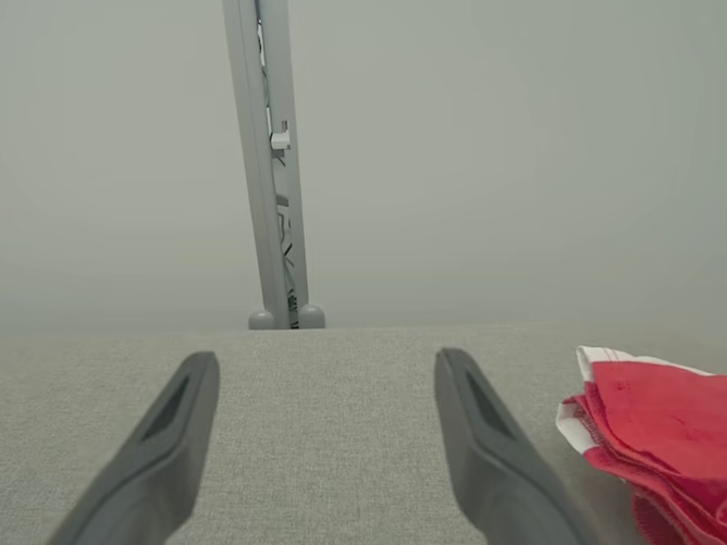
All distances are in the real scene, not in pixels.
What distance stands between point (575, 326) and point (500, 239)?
280 millimetres

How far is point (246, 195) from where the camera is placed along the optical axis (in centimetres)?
71.6

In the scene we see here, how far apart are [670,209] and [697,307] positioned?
0.534 ft

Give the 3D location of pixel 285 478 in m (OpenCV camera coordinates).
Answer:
(-0.045, 0.117, 0.295)

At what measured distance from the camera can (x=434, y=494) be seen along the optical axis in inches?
11.29

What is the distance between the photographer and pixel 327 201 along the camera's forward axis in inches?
28.84

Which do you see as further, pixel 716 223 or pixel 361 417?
pixel 716 223

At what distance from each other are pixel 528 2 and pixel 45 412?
64.1 cm

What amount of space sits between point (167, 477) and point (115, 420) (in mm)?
312

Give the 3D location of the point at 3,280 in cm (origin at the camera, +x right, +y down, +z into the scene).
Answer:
(-52.8, 1.0, 74.7)

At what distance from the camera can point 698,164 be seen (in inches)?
28.40

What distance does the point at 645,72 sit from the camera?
676mm

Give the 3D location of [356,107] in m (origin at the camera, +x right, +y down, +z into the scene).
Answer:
(-0.011, -0.203, 0.684)

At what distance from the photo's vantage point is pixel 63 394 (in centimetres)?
37.5

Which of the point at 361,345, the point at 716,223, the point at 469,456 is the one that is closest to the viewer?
the point at 469,456

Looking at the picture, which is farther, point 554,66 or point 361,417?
point 554,66

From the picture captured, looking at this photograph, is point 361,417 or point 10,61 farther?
point 10,61

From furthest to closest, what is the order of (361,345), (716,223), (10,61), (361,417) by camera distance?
(716,223)
(10,61)
(361,345)
(361,417)

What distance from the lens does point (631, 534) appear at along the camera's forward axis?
0.864ft

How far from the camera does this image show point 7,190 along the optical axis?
2.290ft

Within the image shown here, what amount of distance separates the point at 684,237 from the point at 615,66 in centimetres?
25.2

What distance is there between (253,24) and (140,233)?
12.08 inches

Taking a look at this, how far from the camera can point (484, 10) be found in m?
0.647
